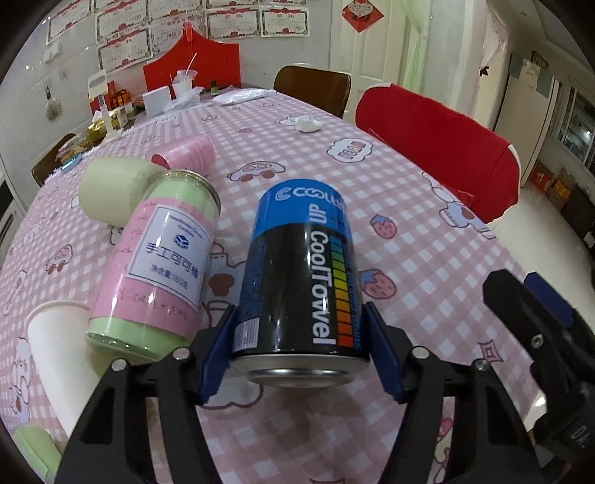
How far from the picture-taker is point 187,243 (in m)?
0.118

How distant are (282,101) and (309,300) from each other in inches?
22.91

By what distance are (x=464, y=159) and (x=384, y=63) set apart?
5.898 ft

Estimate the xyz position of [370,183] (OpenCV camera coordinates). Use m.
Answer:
(0.083, -0.076, 0.253)

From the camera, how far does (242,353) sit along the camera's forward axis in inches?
3.19

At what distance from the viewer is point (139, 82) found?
644mm

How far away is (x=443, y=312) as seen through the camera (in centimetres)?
14.8

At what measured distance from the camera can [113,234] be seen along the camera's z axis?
0.644 feet

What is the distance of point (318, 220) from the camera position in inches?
4.58

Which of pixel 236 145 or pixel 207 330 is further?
pixel 236 145

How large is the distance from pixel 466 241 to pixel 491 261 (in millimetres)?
38

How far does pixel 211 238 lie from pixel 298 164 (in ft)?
0.565

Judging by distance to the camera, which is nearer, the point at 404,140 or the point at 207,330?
the point at 207,330

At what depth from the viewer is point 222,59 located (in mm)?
649

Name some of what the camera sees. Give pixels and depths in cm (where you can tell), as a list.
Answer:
- white paper cup (59, 354)
- pink cup (189, 152): 20.9 cm
- pink checked tablecloth (427, 268): 17.5 cm
- pale green cup (115, 189): 15.2 cm

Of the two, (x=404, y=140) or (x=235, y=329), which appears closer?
(x=235, y=329)

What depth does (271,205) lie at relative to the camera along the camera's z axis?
0.425 feet

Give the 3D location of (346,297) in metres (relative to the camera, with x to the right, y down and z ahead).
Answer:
(0.020, 0.021, 0.095)
